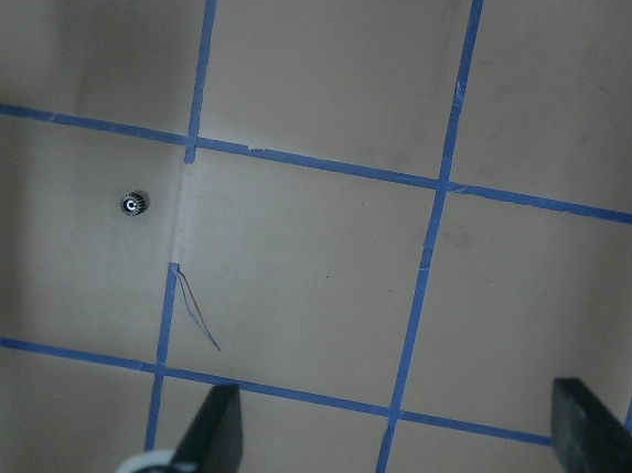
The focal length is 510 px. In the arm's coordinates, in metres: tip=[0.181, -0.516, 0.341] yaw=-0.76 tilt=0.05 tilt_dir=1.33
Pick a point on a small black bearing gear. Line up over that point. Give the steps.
Small black bearing gear: pixel (134, 205)
Spot straight below the gripper: (378, 243)
Gap right in the picture ~ -0.238 m
Gap up in the picture ~ 0.044 m
Picture right, in the arm's axes = (cos(yaw), sin(yaw)) = (cos(-0.76), sin(-0.76)) = (0.725, -0.689)
Picture up, in the arm's axes = (-sin(yaw), cos(yaw)) = (0.689, 0.725)
Move = gap right * picture right + gap up * picture up = -0.238 * (0.725, -0.689) + 0.044 * (0.689, 0.725) = (-0.142, 0.196) m
Goal = tip + move = (0.181, -0.516) + (-0.142, 0.196) = (0.039, -0.320) m
Distance to move = sqrt((-0.142)**2 + 0.196**2) = 0.242 m
Lined up to begin with (within 0.02 m)? 0.242 >= 0.02, so no
